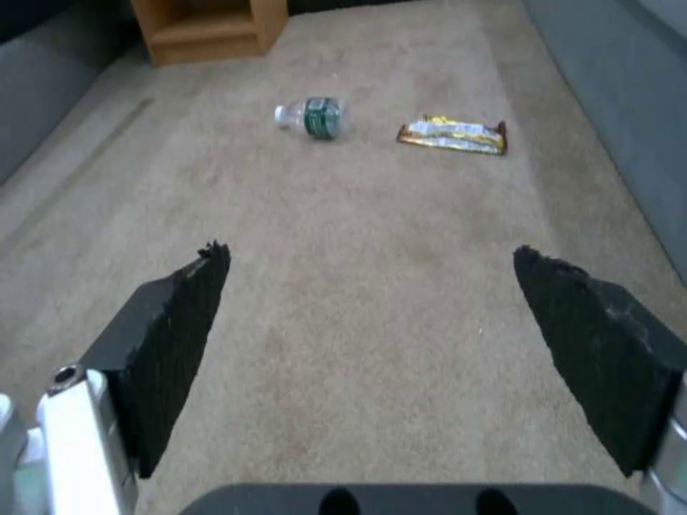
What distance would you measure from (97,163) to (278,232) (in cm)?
52.9

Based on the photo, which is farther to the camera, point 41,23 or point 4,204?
point 41,23

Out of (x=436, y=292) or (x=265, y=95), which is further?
(x=265, y=95)

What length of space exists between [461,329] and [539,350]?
0.086 metres

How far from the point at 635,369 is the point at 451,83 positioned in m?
0.837

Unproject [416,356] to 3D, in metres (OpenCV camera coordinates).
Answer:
(0.084, 0.086, 0.412)

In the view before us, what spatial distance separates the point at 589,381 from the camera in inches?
3.59

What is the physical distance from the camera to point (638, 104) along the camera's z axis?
19.12 inches

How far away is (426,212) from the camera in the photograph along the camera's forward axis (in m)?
0.561

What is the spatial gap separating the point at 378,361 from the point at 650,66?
1.511ft

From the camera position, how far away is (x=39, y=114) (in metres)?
0.891

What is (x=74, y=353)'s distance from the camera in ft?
1.560

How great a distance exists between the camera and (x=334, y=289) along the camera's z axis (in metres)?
0.489

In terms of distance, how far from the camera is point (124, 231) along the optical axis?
2.063 feet

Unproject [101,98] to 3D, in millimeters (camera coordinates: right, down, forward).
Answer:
(-729, -365, 1037)

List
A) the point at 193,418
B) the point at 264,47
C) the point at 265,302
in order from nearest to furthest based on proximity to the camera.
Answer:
the point at 193,418 → the point at 265,302 → the point at 264,47

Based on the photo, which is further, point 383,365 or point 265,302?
point 265,302

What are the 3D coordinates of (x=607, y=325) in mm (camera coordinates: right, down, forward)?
(63, 12, 83)

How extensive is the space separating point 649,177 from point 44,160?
1204mm

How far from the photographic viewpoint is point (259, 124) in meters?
0.812

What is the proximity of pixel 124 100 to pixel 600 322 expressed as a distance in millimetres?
1219

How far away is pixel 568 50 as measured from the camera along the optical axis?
725 millimetres

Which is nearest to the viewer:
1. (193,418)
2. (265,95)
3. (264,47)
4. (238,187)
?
(193,418)
